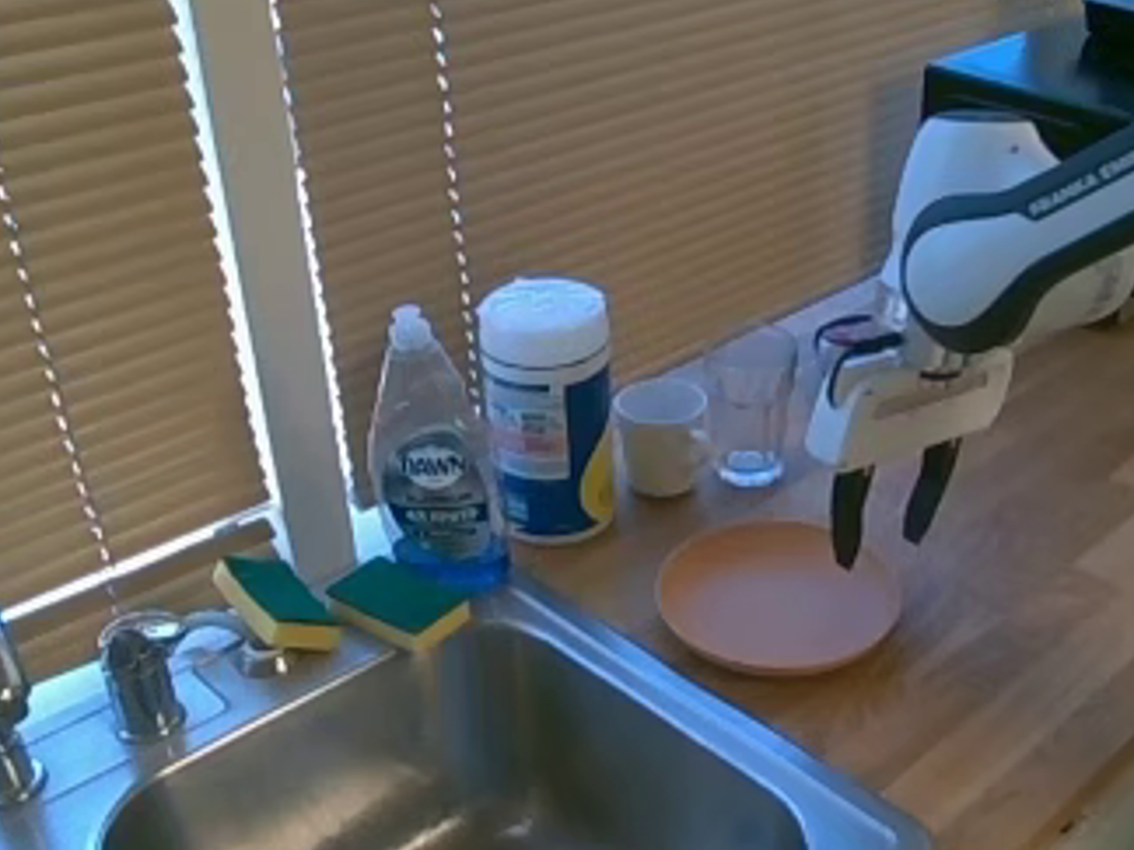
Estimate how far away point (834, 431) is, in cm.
100.3
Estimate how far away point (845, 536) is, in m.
1.082
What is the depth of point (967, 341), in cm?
88.1
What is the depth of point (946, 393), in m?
1.072
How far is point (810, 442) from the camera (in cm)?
102.2
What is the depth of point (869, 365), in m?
1.007
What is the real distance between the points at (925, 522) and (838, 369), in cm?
20.9
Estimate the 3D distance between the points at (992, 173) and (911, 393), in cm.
17.4
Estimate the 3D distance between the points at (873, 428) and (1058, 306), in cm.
17.7
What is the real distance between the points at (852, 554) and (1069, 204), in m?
0.359
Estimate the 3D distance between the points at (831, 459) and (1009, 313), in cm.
19.9
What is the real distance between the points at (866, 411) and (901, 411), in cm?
4.3
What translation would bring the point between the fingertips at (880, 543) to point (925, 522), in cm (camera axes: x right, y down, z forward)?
3.9, -1.6, 1.2
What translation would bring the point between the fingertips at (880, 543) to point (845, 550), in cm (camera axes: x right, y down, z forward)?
-3.3, 0.3, -3.8
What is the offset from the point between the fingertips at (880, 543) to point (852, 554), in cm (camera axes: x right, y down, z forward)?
-2.8, 0.5, -4.2
